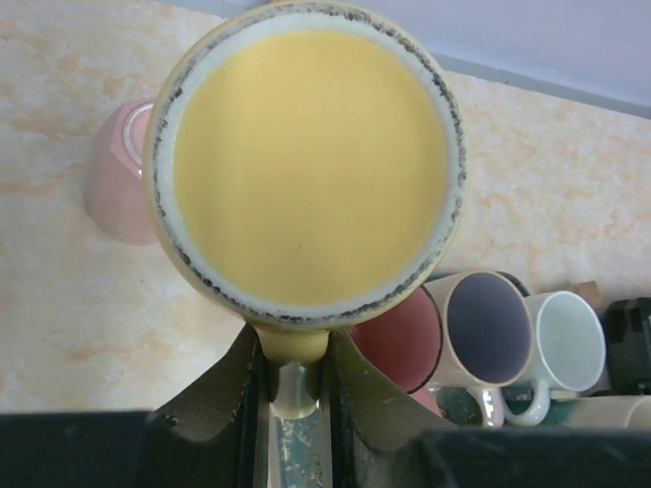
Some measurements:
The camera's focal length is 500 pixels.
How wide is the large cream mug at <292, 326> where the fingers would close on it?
5.7 cm
